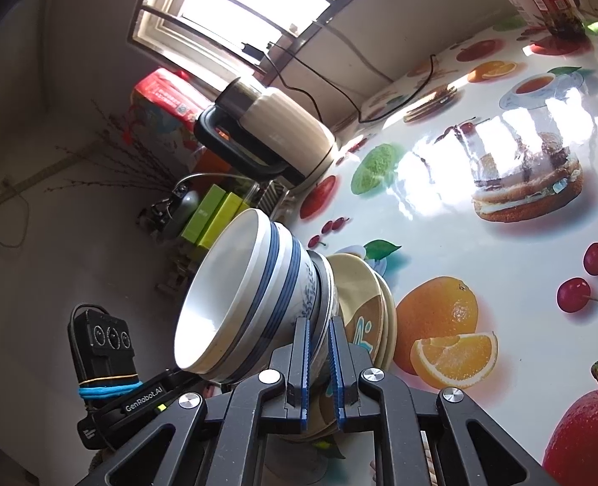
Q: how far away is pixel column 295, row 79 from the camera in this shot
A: Pixel column 295, row 79 is at a depth of 56.3 centimetres.
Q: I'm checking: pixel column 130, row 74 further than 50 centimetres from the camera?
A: yes
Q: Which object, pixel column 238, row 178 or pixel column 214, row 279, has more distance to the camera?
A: Seen from the camera, of pixel column 238, row 178 and pixel column 214, row 279 the further one is pixel column 238, row 178.
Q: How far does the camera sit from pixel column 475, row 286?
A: In this image, the depth of pixel column 475, row 286 is roughly 12.5 centimetres.
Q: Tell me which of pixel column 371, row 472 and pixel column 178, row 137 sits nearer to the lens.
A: Out of pixel column 371, row 472 and pixel column 178, row 137, closest to the camera is pixel column 371, row 472.
